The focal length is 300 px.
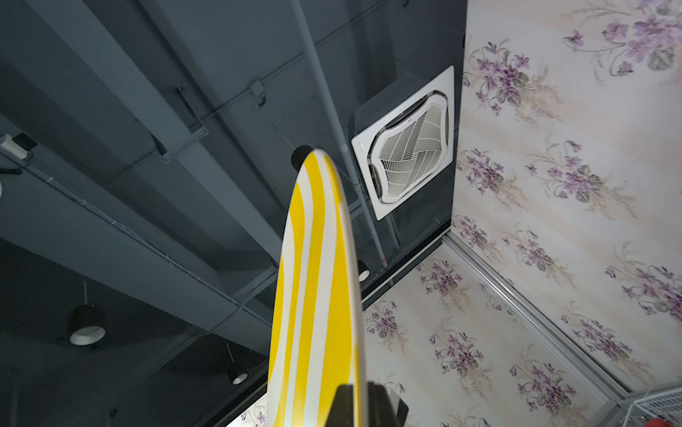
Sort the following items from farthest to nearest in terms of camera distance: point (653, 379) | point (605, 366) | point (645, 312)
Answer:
1. point (605, 366)
2. point (653, 379)
3. point (645, 312)

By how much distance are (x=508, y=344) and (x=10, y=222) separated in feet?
7.179

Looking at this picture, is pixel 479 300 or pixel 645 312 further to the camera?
pixel 479 300

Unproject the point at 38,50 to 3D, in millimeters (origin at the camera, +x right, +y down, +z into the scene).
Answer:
(-1497, -749, 1597)

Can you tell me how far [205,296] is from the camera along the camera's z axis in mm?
2446

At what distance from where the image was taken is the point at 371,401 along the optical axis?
80 mm

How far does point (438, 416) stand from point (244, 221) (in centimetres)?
187.8

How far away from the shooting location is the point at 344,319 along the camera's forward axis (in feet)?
0.353

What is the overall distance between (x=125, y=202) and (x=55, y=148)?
463mm

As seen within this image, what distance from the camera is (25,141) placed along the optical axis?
4.910 feet

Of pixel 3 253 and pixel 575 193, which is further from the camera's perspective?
pixel 3 253

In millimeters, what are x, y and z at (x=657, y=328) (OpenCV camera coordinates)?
(549, 186, 477)

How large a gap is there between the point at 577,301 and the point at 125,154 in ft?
7.972

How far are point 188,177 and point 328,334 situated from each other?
2475mm

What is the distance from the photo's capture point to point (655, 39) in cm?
30.6

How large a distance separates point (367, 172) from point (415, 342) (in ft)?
5.072

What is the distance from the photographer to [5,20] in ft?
4.933

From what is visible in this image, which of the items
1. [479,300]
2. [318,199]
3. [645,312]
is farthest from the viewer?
[479,300]

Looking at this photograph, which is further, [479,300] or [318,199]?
[479,300]

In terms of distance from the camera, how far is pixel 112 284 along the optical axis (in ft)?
6.454

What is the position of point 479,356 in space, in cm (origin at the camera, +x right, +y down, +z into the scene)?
(37.1, 35.8, 75.8)

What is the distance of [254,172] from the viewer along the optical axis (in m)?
2.606

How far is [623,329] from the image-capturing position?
54.1 centimetres
